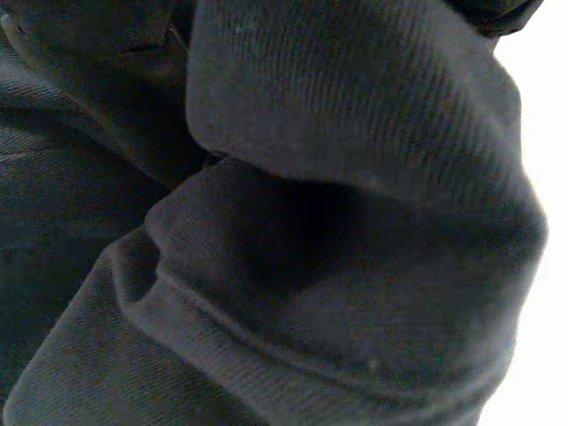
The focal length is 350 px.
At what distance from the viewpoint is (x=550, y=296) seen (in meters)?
0.576

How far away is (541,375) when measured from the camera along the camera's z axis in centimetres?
54.3

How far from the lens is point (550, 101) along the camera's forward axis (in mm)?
662

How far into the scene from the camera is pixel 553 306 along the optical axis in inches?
22.58

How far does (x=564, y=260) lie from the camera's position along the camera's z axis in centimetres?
59.4

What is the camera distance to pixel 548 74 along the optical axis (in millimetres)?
675

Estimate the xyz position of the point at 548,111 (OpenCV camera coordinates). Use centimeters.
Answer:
(50.6, -18.7, 65.6)

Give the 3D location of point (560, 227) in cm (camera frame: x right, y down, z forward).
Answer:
(49.1, 3.1, 60.8)

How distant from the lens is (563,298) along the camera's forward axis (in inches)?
22.81

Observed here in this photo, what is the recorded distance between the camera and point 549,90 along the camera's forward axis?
66.7cm

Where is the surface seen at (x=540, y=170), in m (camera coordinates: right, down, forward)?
(0.470, -0.071, 0.626)

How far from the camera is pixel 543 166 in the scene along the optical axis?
0.628m
